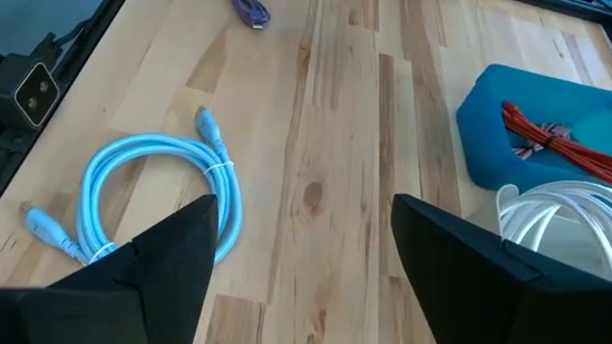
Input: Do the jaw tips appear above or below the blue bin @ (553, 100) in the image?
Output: below
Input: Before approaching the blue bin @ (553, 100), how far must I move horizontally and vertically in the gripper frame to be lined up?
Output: right 30.7 cm, down 4.0 cm
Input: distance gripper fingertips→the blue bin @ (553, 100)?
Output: 43.8 cm
